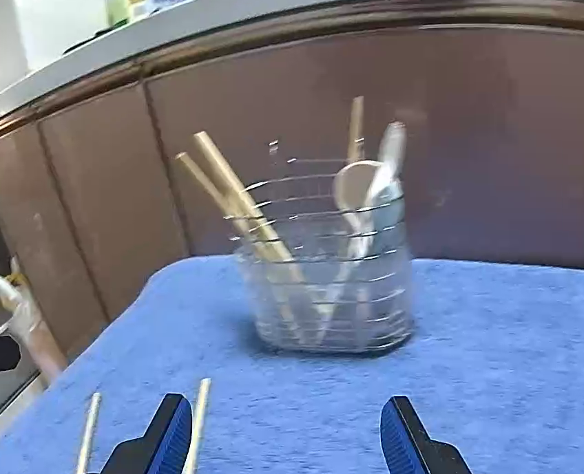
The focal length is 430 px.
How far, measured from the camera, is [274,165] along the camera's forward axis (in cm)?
50.0

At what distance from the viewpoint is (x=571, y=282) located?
0.371 m

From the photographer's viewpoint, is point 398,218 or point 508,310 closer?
point 398,218

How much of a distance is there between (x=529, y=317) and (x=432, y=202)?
6.57 inches

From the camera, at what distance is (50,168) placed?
649mm

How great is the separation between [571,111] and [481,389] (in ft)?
0.945

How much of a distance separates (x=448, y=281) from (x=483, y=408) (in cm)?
17.5

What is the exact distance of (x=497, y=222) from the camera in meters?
0.429

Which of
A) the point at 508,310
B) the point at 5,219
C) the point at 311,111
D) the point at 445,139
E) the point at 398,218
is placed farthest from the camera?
the point at 5,219

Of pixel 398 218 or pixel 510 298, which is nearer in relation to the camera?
pixel 398 218

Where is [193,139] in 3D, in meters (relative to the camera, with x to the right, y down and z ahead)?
(-0.124, -0.127, 0.523)

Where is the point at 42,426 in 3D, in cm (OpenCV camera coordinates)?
(-23.8, 17.1, 32.1)

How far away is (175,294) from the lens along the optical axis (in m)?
0.508

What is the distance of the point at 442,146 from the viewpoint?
0.419 metres

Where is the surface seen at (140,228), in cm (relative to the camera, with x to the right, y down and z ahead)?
(-23.3, -1.8, 62.7)

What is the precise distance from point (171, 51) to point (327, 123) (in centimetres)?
21.4

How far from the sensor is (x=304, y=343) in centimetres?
35.5

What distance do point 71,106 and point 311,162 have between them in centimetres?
38.8

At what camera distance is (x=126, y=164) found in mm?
580

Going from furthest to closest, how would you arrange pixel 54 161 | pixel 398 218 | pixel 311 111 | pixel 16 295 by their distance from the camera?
pixel 16 295 > pixel 54 161 > pixel 311 111 > pixel 398 218

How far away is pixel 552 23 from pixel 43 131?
0.727m

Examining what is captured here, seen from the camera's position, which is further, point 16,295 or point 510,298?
point 16,295

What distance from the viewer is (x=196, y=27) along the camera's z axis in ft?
1.457
